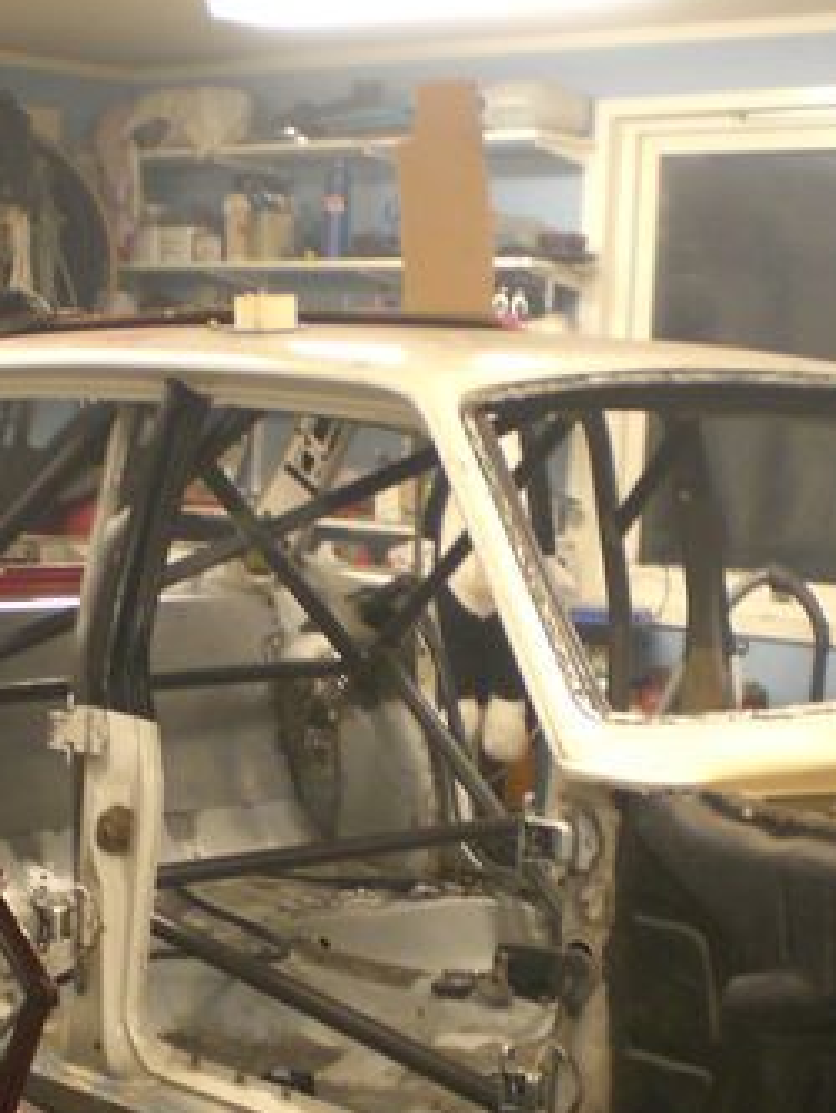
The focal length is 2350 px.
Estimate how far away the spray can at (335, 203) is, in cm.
666.5
